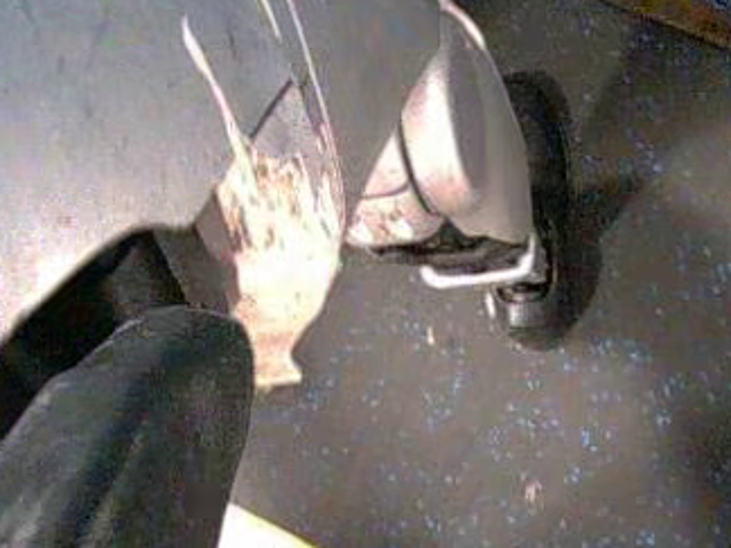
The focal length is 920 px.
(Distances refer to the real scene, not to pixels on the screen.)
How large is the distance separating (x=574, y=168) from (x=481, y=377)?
0.549 feet

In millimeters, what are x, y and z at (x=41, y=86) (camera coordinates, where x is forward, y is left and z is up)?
(115, 39, 23)

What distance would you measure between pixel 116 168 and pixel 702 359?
55.8 centimetres

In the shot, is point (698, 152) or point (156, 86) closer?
point (156, 86)

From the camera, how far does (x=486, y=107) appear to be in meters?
0.355

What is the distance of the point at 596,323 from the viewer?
2.075ft

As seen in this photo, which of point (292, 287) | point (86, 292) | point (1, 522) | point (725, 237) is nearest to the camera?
point (1, 522)

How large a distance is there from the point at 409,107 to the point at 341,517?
18.89 inches

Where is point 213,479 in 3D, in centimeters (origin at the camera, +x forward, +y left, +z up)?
(8.4, 1.4, -1.9)

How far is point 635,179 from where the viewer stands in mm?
619

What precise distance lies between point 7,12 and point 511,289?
1.657 feet

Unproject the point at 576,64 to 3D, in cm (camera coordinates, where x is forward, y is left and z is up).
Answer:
(62.8, -14.9, 14.8)

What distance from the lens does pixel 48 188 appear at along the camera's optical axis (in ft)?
0.372

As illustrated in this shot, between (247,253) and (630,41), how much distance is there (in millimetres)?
527

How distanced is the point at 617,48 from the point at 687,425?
10.57 inches

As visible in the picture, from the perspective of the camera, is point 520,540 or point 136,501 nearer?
point 136,501

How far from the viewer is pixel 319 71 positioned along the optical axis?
0.609 ft

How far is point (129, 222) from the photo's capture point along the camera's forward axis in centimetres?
12.5

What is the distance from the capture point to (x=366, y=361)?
696 mm

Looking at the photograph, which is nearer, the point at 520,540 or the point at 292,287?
the point at 292,287

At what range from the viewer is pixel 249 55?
160mm

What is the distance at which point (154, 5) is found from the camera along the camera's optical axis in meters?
0.138

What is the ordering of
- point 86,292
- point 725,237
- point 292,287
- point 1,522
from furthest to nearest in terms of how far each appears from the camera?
point 725,237
point 292,287
point 86,292
point 1,522
